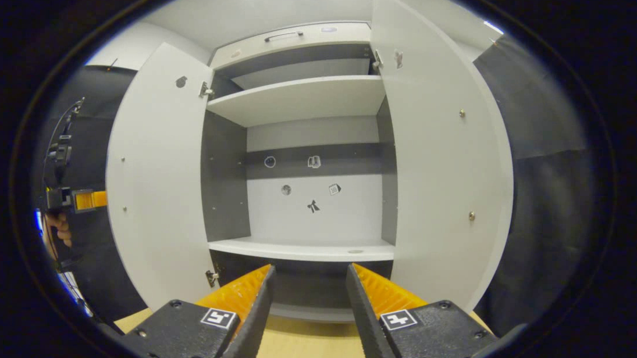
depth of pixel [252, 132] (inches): 26.1
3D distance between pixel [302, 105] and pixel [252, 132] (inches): 10.2
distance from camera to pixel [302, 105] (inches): 20.0
